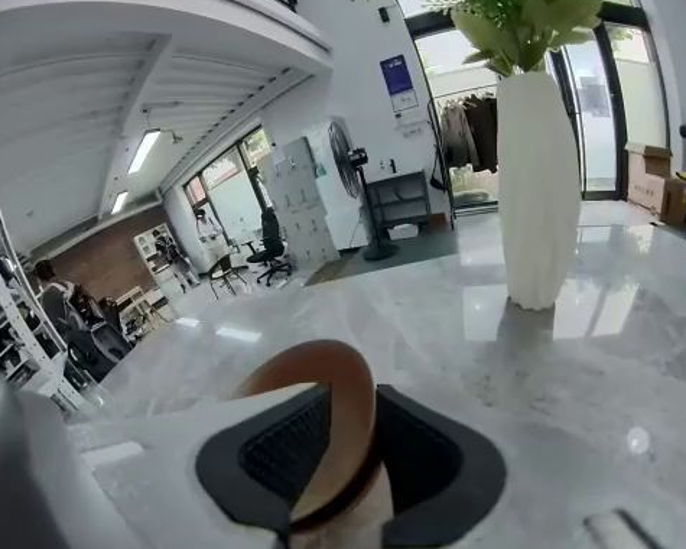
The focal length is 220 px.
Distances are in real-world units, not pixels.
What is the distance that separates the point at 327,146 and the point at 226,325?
2.743 m

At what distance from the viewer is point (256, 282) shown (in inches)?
144.89

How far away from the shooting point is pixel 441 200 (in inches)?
99.27

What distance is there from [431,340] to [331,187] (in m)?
2.692

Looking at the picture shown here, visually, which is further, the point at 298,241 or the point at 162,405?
the point at 298,241

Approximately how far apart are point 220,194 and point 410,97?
4.213m

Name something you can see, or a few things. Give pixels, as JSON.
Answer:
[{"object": "brown bowl", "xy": [353, 405]}, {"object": "grey marble worktop", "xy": [644, 347]}]

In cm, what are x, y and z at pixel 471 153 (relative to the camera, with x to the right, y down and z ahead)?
(135.3, -129.3, 195.2)

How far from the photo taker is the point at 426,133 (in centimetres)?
222.1

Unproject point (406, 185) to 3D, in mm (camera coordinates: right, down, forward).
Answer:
(764, -1083, 2493)

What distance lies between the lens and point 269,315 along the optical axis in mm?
354

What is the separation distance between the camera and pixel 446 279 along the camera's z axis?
0.282 m

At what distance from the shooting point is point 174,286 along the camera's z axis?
4.468 metres

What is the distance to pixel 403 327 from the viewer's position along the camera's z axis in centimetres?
23.0

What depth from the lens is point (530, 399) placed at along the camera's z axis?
113 mm

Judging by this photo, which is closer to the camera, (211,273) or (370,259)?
(370,259)

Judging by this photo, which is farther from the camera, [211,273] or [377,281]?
[211,273]

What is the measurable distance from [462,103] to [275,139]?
2.621 m
